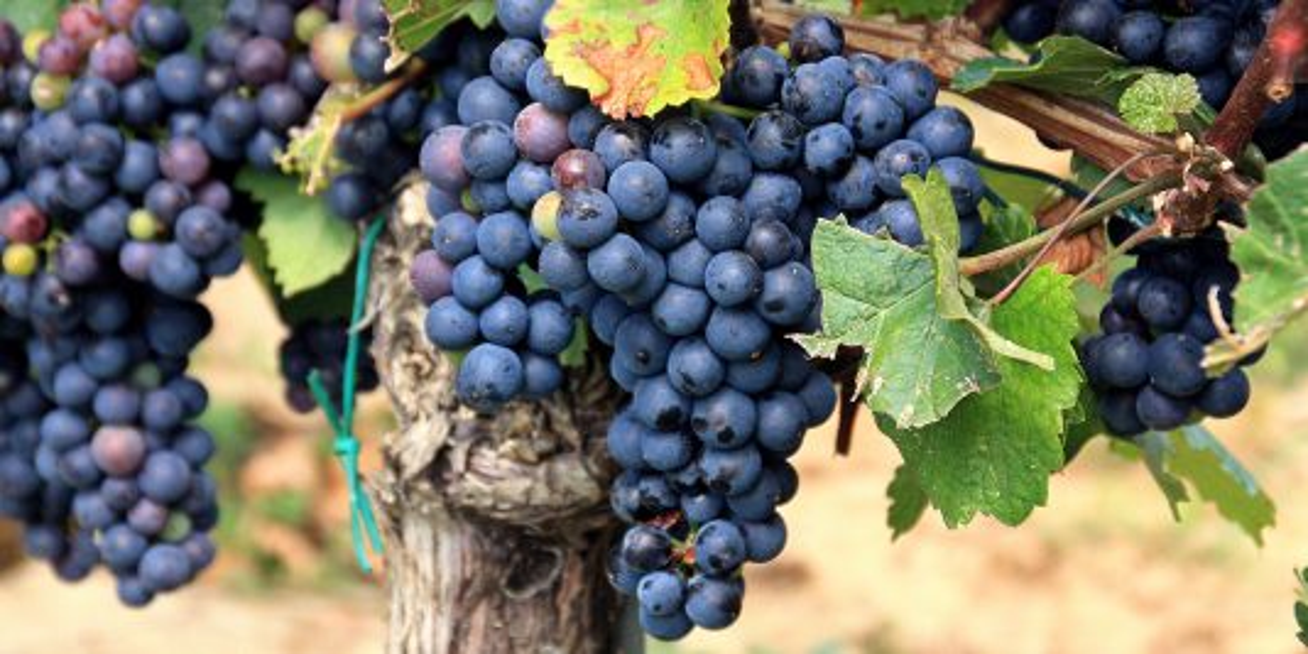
**How far off is the grape stem seen at 1069,229 from whoever took this picture in millimetres? Answer in JSON.**
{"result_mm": 645}

**What is the true 3D distance from the grape leaf seen at 1005,417 to the grape stem seen at 1069,229 in millimetres? Answer in JSON.**
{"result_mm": 50}

**What's the camera depth reading for the green plastic tie seen at 349,412 in millimetres? Answer in JSON.**
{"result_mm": 820}

**How far off is the grape leaf seen at 1005,417 from whoever took this picture in millimetres? Answer in JSON.**
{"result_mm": 632}

**What's the z-distance of the grape cluster seen at 677,275 from the camera in millimetres? Answer in JSON.**
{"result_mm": 637}

**How far from the camera would you say point 1125,358 is in millimetres? Answer in JSON.**
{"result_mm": 662}

